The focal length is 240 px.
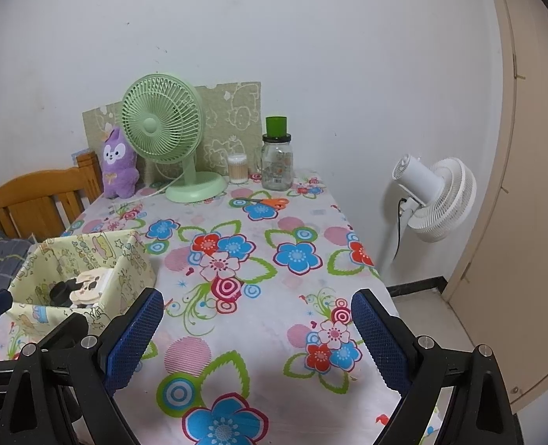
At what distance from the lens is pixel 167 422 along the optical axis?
0.166m

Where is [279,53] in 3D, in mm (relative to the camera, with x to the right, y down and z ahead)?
(25, -475, 557)

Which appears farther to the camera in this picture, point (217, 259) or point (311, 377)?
point (217, 259)

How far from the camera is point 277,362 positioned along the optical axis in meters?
0.242

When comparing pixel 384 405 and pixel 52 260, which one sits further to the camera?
pixel 52 260

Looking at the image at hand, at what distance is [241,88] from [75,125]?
0.584 metres

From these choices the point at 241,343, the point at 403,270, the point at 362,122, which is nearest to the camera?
the point at 241,343

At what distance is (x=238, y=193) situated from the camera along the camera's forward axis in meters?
0.612

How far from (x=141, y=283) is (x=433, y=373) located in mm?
327

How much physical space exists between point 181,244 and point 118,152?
39.6 cm

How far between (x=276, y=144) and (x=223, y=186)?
18.3cm

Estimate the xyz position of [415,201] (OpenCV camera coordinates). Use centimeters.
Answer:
(44.3, -6.5, 66.2)

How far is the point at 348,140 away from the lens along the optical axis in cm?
71.3

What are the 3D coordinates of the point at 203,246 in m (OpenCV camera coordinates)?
(-0.128, 0.044, 0.426)

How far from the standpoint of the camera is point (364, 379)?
21.5 cm

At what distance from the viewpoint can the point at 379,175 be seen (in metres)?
0.783

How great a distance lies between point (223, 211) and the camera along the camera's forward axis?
0.537 metres

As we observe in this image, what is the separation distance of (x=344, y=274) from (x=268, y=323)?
0.147 m

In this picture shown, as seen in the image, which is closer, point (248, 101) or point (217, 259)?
point (217, 259)

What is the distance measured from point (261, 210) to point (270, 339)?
1.049 feet

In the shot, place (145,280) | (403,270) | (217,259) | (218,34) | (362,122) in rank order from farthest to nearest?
(403,270), (362,122), (218,34), (217,259), (145,280)

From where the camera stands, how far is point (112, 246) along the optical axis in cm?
29.8

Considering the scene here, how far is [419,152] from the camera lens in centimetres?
74.6
